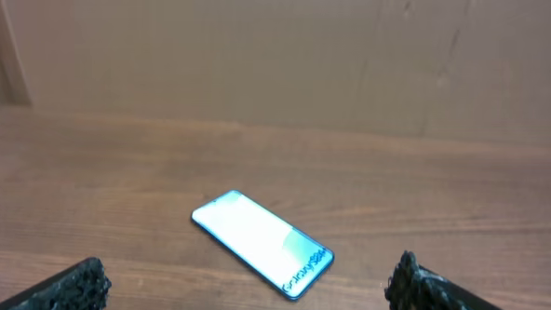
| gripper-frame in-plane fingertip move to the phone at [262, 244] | Right: 1 centimetre and down: 14 centimetres. |
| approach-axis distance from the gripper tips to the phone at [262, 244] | 18 centimetres. |
